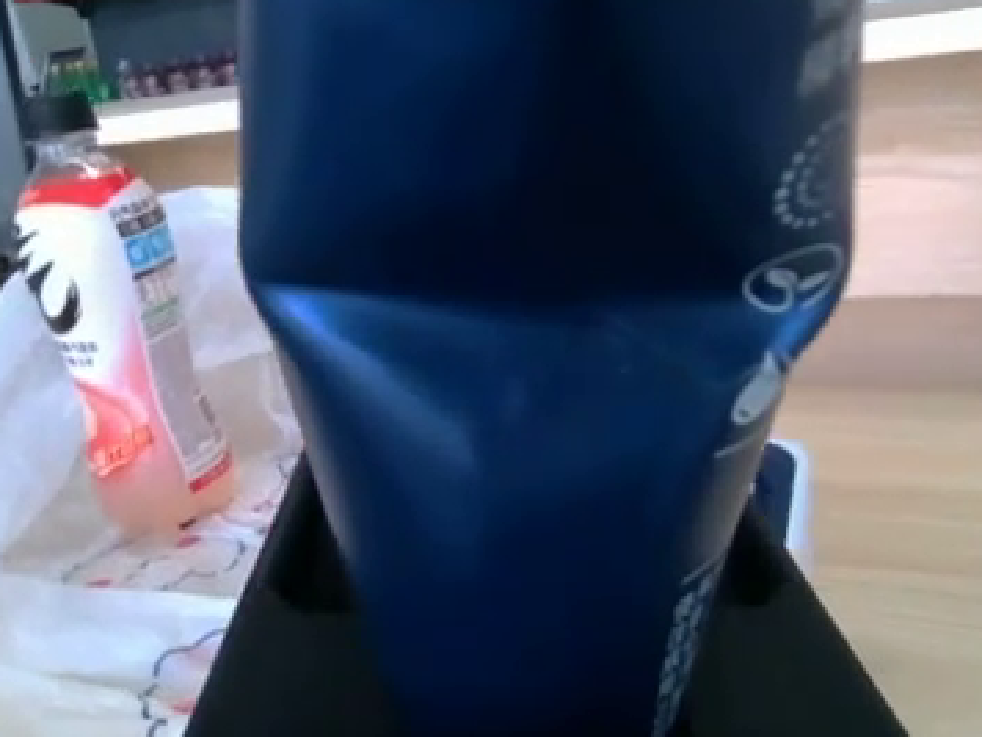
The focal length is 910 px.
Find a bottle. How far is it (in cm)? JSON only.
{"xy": [92, 224], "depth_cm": 39.9}
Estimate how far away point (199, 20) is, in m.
2.276
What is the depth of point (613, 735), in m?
0.066
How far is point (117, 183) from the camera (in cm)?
40.8
